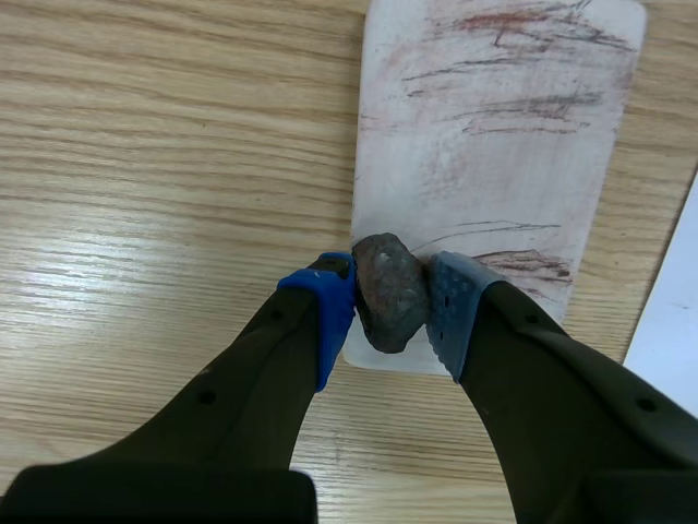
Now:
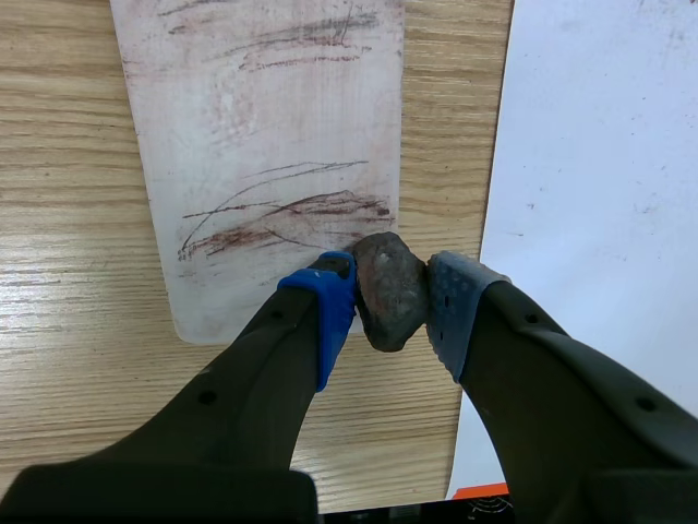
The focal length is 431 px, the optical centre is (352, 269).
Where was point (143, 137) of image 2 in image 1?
[361, 181]
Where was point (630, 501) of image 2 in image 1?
on the gripper
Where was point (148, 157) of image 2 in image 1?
[362, 200]
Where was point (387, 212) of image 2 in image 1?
[567, 274]
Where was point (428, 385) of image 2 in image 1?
hidden
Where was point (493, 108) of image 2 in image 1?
[684, 184]
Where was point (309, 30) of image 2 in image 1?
[534, 103]
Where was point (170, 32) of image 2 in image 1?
[409, 94]
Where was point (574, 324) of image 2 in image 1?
out of view
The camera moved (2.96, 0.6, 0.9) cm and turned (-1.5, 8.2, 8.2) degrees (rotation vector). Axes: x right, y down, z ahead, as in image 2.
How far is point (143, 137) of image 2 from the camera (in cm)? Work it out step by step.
In image 1: (361, 181)
Lens distortion: small
Corrected for the turn = (361, 181) rotated by (1.5, -8.2, -8.2) degrees = (285, 172)
Parallax in x = 285 − 143 = 142 px
Pixels from centre = 285 − 352 = -67 px
Depth = (focal length × move right − pixels from centre × move ahead) ÷ parallax = (431 × 2.96 − (-67) × 0.9) ÷ 142 = (1275.76 − (-60.3)) ÷ 142 = 1336.06 ÷ 142 = 9.4 cm
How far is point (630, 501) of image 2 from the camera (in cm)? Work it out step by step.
In image 1: it moves with the camera, so can't triangulate
Estimated depth ≈ 4.9 cm
